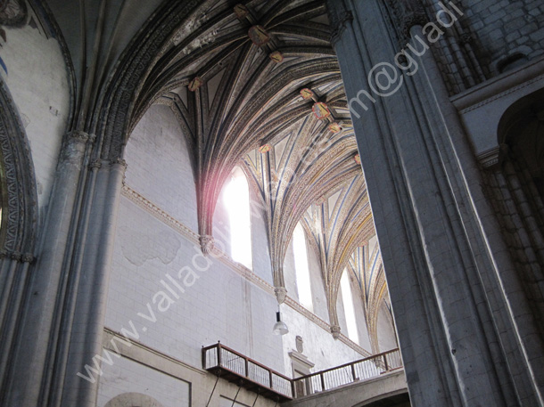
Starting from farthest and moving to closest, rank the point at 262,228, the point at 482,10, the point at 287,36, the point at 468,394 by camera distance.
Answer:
the point at 262,228 → the point at 287,36 → the point at 482,10 → the point at 468,394

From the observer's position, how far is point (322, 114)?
682 inches

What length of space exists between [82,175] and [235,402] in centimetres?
645

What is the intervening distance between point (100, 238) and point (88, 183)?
125 cm

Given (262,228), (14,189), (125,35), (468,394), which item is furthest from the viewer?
(262,228)

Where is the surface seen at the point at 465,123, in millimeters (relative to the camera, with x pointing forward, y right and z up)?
(6312, 2264, 937)

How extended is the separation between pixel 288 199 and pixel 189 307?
6.91m

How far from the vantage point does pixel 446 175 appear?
20.4ft

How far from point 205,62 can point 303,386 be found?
948cm

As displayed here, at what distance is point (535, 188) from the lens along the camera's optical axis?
20.1ft

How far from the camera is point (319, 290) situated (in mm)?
20297

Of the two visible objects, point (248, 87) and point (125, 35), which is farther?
point (248, 87)

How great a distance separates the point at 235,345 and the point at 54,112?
721 centimetres

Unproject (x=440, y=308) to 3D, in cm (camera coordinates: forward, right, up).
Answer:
(556, 173, -108)

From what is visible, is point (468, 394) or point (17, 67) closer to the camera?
point (468, 394)

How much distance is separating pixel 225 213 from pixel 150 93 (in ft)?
16.2

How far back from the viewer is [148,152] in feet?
45.4

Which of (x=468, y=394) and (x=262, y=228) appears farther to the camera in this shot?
(x=262, y=228)

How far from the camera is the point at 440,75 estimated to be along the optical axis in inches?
271

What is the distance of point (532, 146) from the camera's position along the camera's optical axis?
21.1 ft

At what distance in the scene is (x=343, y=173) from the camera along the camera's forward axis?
20.2 metres

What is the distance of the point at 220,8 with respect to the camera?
13.3 metres

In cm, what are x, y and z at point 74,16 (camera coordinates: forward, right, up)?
(1195, -436, 414)
